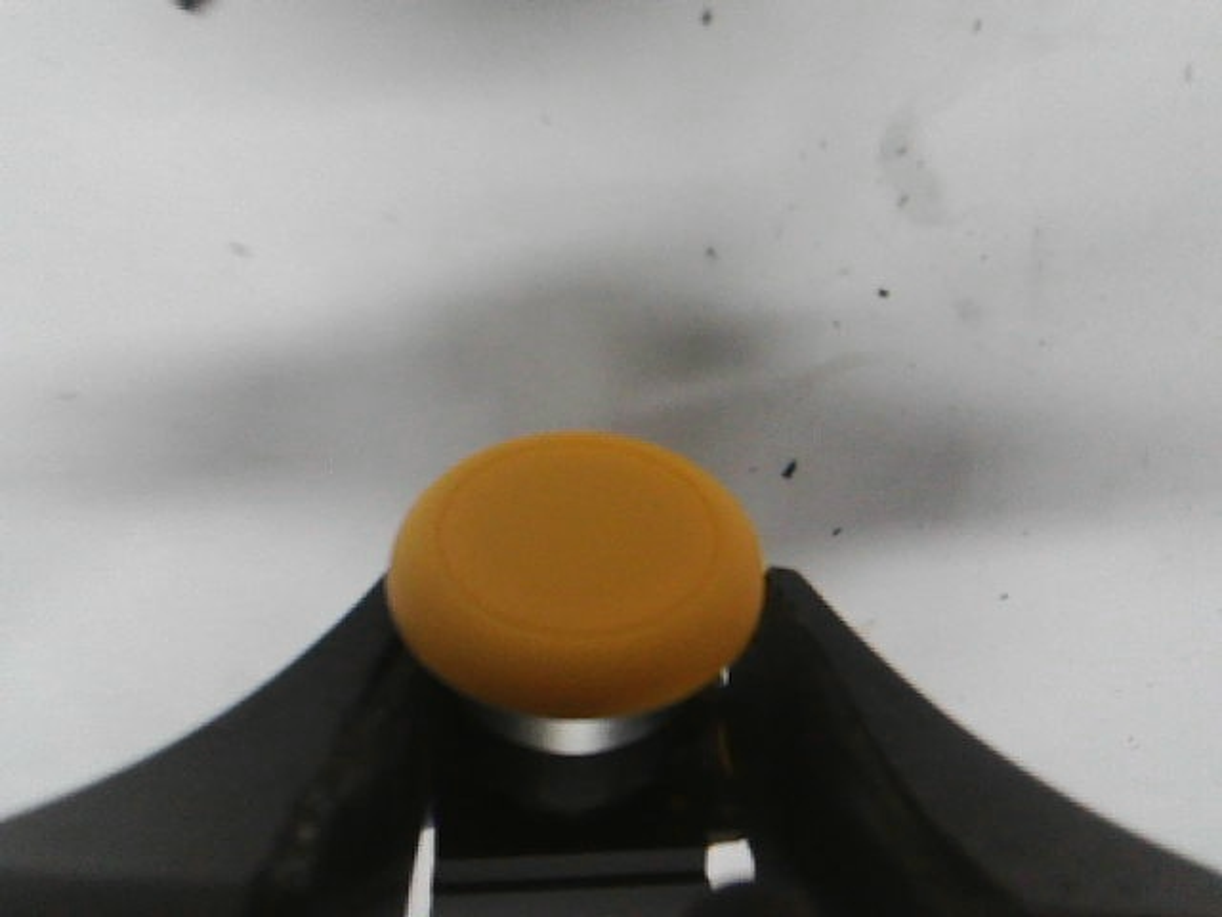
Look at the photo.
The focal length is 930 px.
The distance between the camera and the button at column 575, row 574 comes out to 9.0 centimeters.
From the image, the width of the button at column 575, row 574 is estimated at 3.7 centimeters.
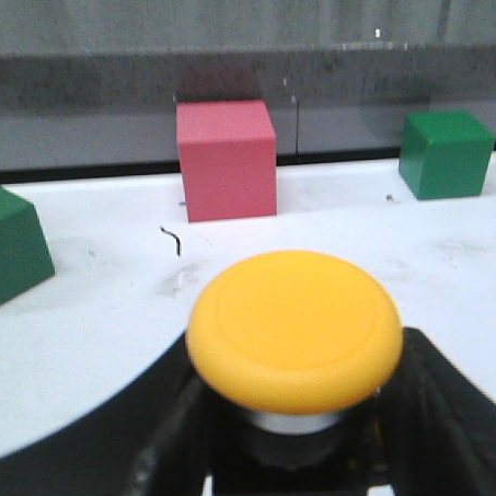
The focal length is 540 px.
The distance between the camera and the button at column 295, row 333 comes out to 9.0 centimeters.
